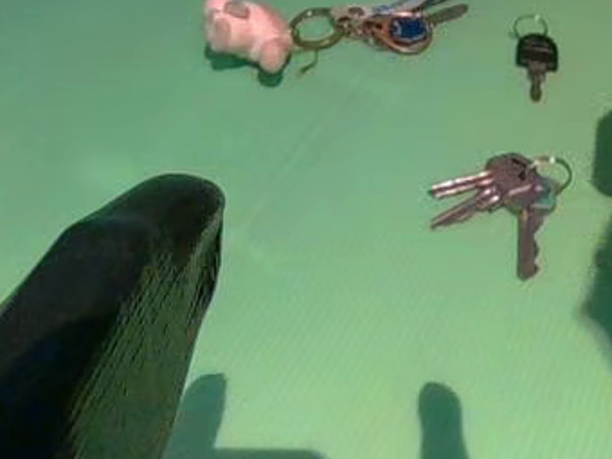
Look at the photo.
3D dist point 123,60 to point 270,81 ... 0.068 m.
camera-to-point 560,4 distance ... 0.367 m.
point 123,60 observed depth ... 0.341 m.
farther from camera (point 54,202 vs point 114,452) ... Point 54,202.
point 270,81 observed depth ... 0.334 m.
